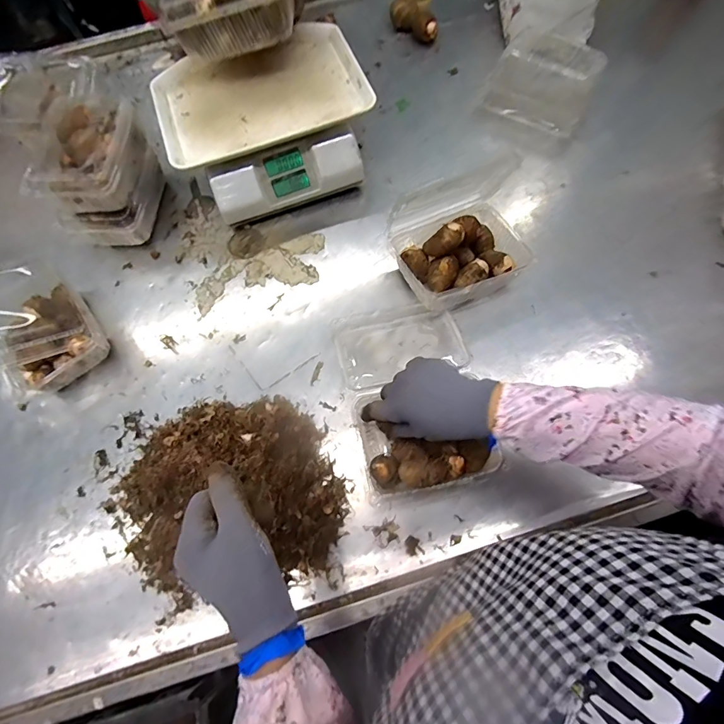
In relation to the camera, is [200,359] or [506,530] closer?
[506,530]

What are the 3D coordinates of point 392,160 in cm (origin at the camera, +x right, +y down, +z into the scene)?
(5.4, -35.7, 71.0)

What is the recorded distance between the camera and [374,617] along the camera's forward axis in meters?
0.439

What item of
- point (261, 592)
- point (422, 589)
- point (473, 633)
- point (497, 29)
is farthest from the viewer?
point (497, 29)

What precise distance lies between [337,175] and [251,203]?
141mm

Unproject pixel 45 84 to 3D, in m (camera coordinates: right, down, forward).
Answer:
(-0.512, -0.449, 0.647)

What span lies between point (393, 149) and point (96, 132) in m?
0.453

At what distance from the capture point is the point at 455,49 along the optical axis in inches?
30.39

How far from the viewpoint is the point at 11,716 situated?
426mm

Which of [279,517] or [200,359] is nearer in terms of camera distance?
[279,517]

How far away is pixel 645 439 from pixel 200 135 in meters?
0.644

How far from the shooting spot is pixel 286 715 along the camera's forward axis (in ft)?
0.892

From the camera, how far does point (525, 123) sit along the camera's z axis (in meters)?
0.692

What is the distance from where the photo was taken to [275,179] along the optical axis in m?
0.608

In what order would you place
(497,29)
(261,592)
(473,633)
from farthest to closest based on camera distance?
(497,29) → (261,592) → (473,633)

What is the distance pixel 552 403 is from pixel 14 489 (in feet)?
2.184

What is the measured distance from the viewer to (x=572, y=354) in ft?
1.847

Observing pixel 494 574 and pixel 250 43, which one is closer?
pixel 494 574

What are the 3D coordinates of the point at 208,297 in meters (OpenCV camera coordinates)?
(-0.234, -0.098, 0.610)

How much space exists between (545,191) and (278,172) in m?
0.433

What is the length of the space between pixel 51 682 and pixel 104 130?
0.674 m

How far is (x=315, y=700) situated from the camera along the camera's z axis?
287 mm

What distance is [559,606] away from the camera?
0.224m
